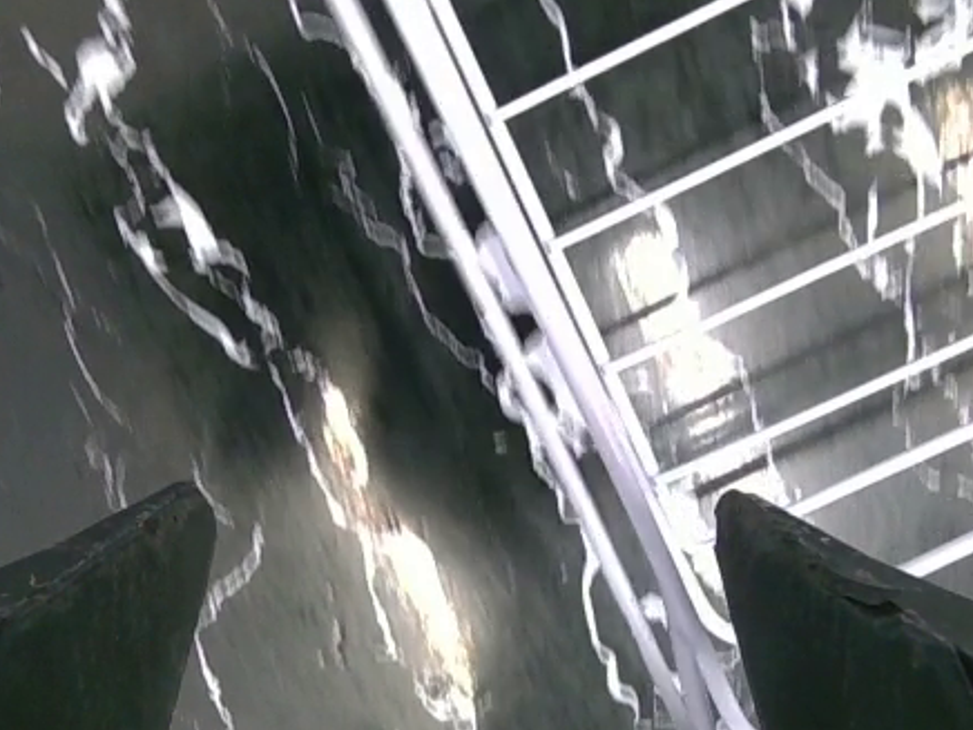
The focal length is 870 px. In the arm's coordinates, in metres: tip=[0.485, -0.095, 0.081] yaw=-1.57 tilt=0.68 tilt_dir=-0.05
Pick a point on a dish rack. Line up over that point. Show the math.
Dish rack: at (567, 369)
Going straight down, the gripper lands at: (458, 427)
Error right in the picture ≈ 0.026 m
Error up in the picture ≈ 0.015 m
Picture right, in the arm's axes = (cos(yaw), sin(yaw)) = (cos(-1.57), sin(-1.57)) = (0.001, -1.000)
Picture up, in the arm's axes = (-sin(yaw), cos(yaw)) = (1.000, 0.001)
Move = error right * picture right + error up * picture up = 0.026 * (0.001, -1.000) + 0.015 * (1.000, 0.001) = (0.015, -0.026) m
Target = tip + move = (0.485, -0.095) + (0.015, -0.026) = (0.500, -0.121) m
Distance to move = sqrt(0.015^2 + (-0.026)^2) = 0.030 m
Already lined up (within 0.02 m)? 0.030 >= 0.02, so no
